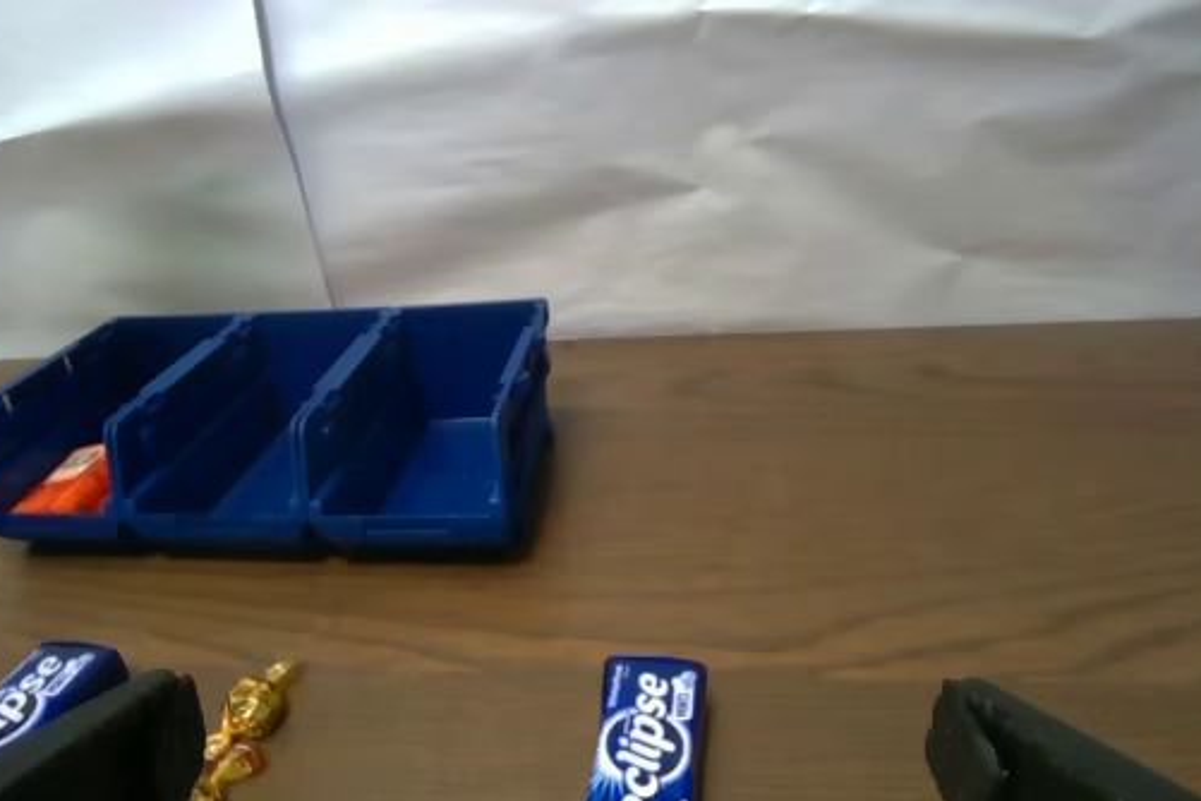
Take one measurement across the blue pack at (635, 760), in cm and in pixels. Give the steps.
True span ≈ 3.4 cm
Endpoints: (595, 758), (698, 764)
Span in pixels = √((698 − 595)² + (764 − 758)²) = 103 px
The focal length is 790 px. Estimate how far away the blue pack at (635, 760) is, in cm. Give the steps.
Depth = focal length × true span ÷ span in pixels = 790 × 3.4 ÷ 103 = 26.1 cm
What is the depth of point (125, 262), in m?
0.636
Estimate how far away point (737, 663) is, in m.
0.324
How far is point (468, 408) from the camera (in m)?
0.515
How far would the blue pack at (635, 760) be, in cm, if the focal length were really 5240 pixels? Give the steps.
Depth = focal length × true span ÷ span in pixels = 5240 × 3.4 ÷ 103 = 173.0 cm
